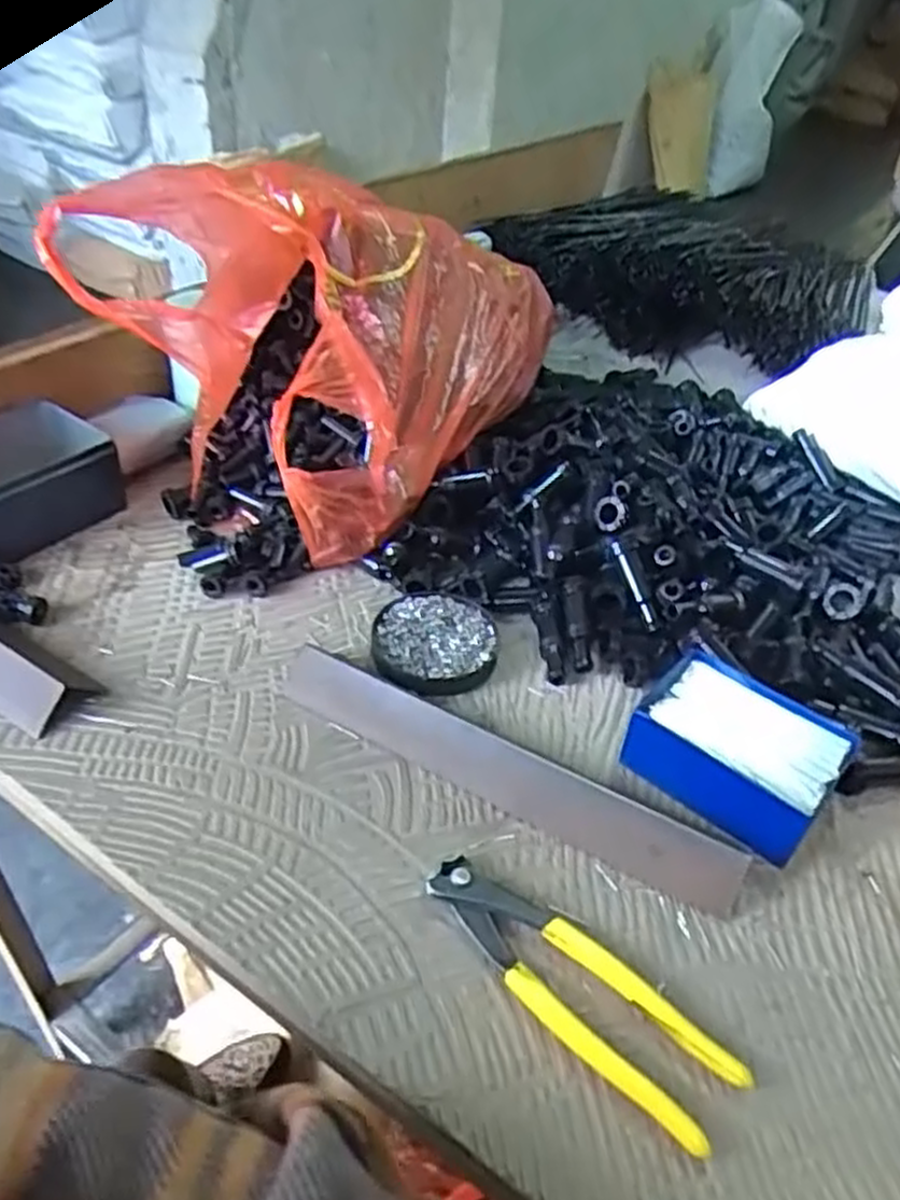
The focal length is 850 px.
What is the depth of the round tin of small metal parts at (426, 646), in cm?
56.2
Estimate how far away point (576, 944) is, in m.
0.384
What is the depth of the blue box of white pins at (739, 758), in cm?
49.0
